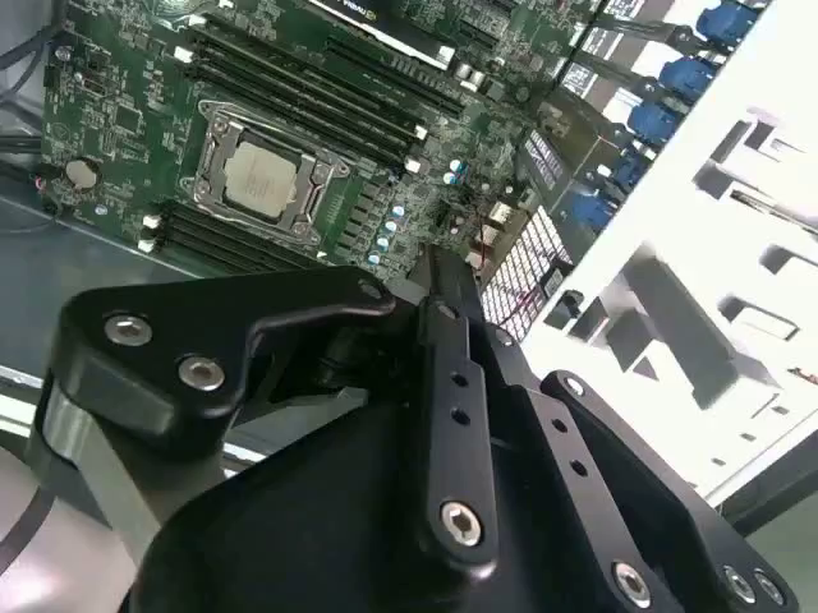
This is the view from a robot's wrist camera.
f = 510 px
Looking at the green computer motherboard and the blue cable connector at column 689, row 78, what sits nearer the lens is the blue cable connector.
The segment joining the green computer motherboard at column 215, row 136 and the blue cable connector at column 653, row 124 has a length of 0.26 metres.
